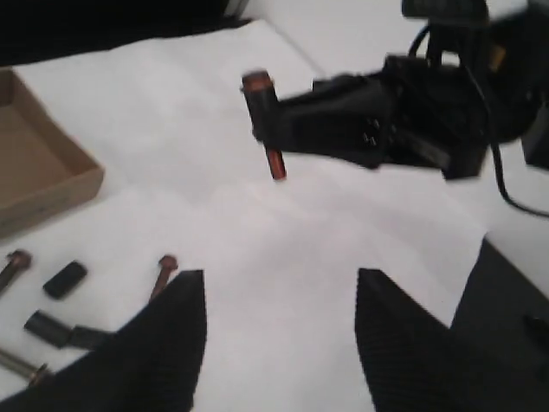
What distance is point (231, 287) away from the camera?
1.546ft

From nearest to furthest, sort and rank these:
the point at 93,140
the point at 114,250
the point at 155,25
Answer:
the point at 114,250, the point at 93,140, the point at 155,25

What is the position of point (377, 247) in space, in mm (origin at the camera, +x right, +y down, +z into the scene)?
(151, 60, 627)

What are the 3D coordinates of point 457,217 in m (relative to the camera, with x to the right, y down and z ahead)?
(0.331, 0.021, 0.778)

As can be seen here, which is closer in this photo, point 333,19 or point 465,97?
point 465,97

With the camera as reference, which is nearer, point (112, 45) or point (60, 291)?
point (60, 291)

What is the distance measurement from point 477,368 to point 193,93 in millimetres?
612

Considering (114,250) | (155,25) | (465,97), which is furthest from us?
(155,25)

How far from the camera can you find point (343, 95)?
245mm

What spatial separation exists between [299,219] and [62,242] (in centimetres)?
29.1

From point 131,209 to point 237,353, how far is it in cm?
19.0

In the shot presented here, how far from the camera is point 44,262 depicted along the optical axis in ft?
1.29

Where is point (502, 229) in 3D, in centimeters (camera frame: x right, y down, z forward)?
(40.9, 4.2, 77.5)

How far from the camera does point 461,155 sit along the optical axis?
0.24 metres

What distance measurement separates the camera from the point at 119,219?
45.5cm

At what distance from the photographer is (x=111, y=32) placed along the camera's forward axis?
629 mm

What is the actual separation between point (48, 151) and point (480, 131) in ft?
1.37

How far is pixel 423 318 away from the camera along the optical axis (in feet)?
0.29

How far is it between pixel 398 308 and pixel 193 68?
0.64 meters

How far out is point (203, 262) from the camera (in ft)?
1.55

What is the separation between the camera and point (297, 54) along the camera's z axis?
33.17 inches

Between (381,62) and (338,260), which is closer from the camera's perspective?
(338,260)

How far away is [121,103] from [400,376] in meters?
0.54
